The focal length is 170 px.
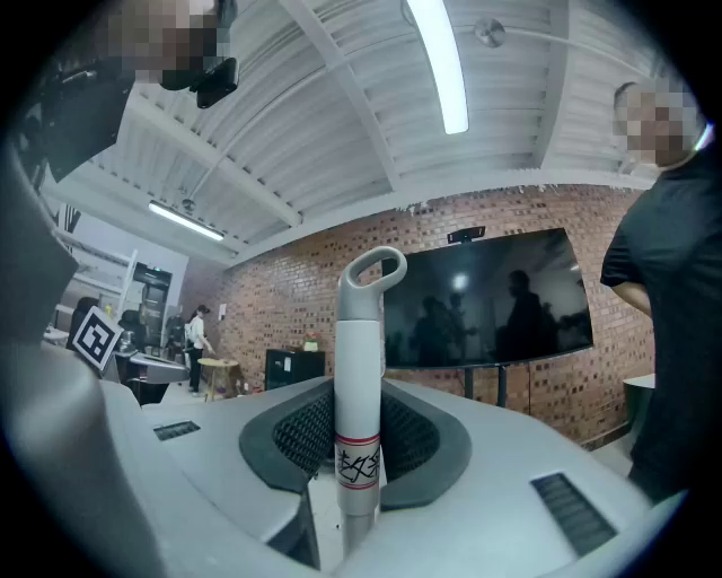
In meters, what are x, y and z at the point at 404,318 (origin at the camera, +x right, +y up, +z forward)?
(0.269, -0.192, 1.032)

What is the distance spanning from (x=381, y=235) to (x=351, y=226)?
43.2cm

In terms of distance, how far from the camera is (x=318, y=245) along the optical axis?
6.866 feet

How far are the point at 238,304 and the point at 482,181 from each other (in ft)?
12.792

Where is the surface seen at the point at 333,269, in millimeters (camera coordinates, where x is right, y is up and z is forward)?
(-310, 211, 1887)

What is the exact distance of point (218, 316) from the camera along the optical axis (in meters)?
2.925

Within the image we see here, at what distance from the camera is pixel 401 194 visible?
1771 mm

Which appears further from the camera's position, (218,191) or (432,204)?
(218,191)

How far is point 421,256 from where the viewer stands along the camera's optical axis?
107.4 centimetres

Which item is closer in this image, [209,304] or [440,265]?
[440,265]

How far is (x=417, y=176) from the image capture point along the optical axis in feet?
5.873

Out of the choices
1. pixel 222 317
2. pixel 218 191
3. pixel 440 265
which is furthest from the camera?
pixel 222 317

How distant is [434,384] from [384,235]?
1.456m

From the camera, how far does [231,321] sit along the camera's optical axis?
8.585 feet

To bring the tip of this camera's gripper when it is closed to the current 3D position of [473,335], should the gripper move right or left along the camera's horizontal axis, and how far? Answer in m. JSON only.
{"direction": "right", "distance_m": 0.626}

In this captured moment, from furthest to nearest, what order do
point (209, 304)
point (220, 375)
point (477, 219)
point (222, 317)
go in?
point (209, 304) → point (222, 317) → point (220, 375) → point (477, 219)

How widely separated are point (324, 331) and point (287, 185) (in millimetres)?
1875

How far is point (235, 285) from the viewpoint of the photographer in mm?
2854

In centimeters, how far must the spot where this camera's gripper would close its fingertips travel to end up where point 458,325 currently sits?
96.5

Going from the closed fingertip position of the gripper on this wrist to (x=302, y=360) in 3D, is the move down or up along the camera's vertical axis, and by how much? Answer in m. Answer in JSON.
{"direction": "down", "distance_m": 0.563}

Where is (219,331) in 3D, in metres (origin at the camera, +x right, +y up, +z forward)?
(-2.819, -0.862, 2.777)

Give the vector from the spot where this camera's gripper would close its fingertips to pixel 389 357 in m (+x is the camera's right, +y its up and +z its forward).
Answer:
(0.186, -0.379, 0.907)

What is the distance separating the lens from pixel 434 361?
0.889m

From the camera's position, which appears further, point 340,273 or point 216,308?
point 216,308

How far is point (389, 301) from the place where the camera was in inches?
43.38

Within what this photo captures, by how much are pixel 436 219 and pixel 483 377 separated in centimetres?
144.4

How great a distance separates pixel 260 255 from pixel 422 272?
8.958 feet
